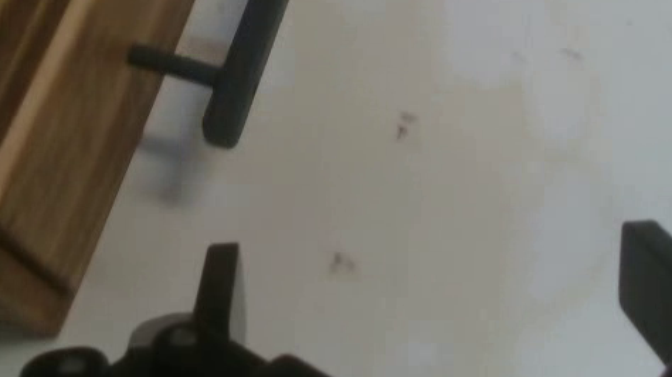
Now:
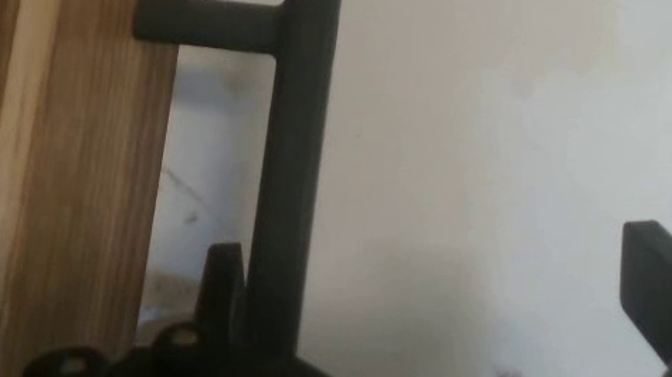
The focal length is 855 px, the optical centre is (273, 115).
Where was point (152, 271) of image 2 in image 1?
[189, 32]
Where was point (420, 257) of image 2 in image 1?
[365, 44]
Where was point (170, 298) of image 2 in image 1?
[198, 49]
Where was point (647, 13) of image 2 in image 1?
out of view
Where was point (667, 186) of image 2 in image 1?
[526, 23]
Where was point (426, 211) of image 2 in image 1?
[373, 19]
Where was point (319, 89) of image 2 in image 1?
out of view
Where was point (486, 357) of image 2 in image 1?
[399, 105]
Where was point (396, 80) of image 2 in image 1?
out of view
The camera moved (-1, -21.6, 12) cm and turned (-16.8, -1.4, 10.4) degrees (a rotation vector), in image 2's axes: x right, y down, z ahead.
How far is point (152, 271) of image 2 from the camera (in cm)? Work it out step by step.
In image 1: (189, 32)
Lens distortion: small
With the camera's turn undone = (189, 32) rotated by (16.8, 1.4, -10.4) degrees = (166, -218)
Disparity in y = -218 - 271 = -489 px
Pixels from centre = -218 - 115 = -333 px
Depth = (focal length · move down - pixels from centre · move ahead) / disparity = (855 · (-21.6) - (-333) · 12) / (-489) = (-18468 - (-3996)) / (-489) = -14472 / (-489) = 29.6 cm
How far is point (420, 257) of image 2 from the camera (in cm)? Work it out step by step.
In image 1: (365, 44)
Lens distortion: small
With the camera's turn undone = (365, 44) rotated by (16.8, 1.4, -10.4) degrees = (354, -241)
Disparity in y = -241 - 257 = -498 px
Pixels from centre = -241 - 115 = -356 px
Depth = (focal length · move down - pixels from centre · move ahead) / disparity = (855 · (-21.6) - (-356) · 12) / (-498) = (-18468 - (-4272)) / (-498) = -14196 / (-498) = 28.5 cm
